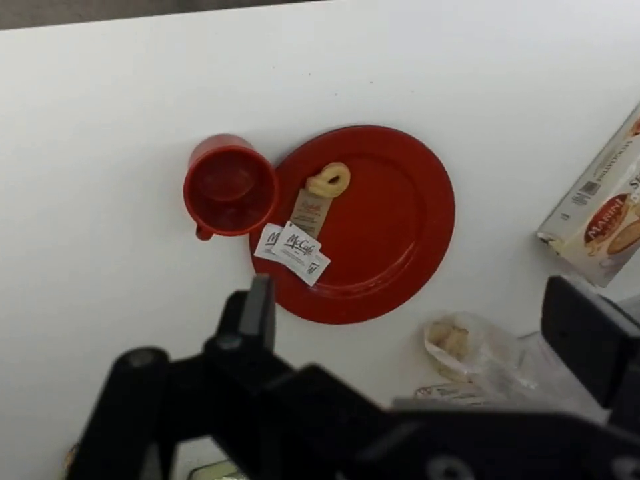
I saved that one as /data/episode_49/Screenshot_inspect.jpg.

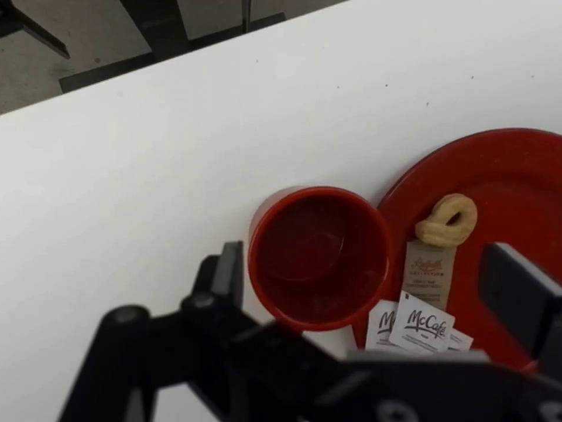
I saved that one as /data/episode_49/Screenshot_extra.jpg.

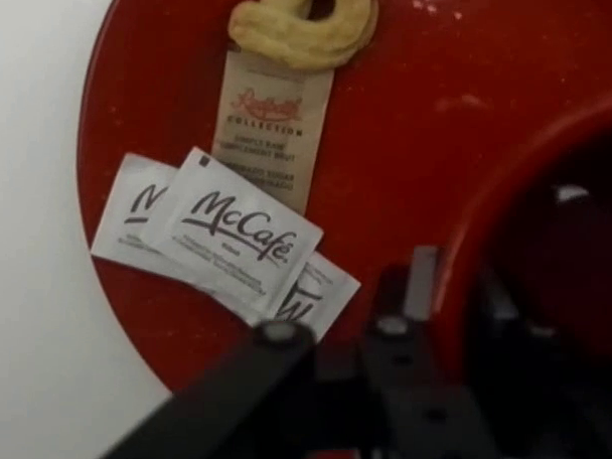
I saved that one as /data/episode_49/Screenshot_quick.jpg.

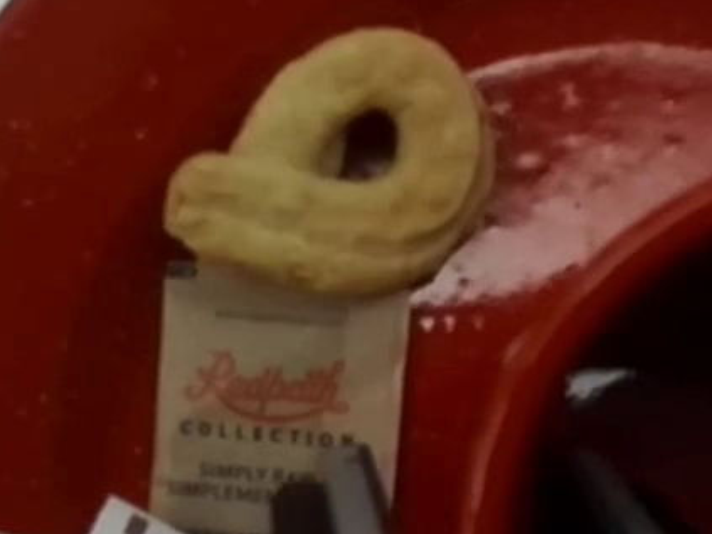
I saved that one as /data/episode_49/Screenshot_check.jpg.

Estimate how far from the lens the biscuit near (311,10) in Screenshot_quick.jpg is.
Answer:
Its depth is about 276 millimeters.
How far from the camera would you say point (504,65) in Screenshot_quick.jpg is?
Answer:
Maybe 278 millimeters.
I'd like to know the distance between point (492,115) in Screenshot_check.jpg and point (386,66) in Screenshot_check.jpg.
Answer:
~24 millimeters
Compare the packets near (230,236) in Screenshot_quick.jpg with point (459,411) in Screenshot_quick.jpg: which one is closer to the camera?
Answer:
Point (459,411) in Screenshot_quick.jpg is in front.
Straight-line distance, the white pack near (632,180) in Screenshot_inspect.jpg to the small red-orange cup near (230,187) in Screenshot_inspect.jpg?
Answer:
I get 467 millimeters.
